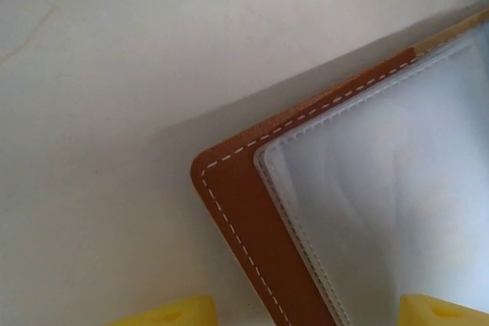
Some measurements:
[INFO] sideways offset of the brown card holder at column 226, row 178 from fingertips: 1.8 centimeters to the left
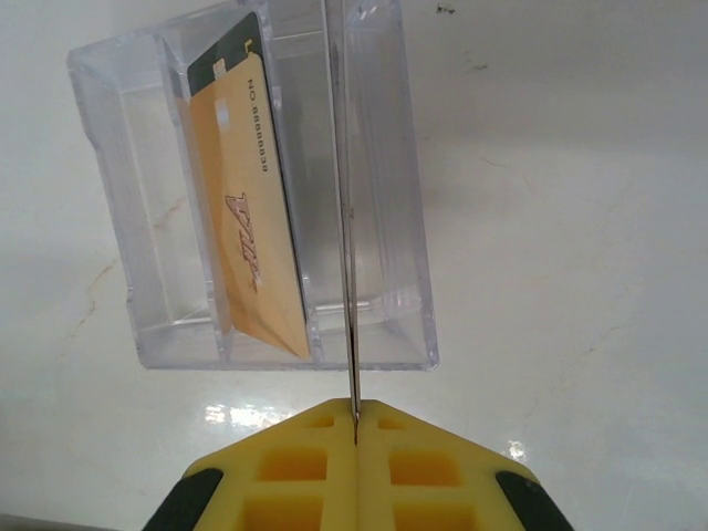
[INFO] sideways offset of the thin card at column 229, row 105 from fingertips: 3.8 centimeters to the left
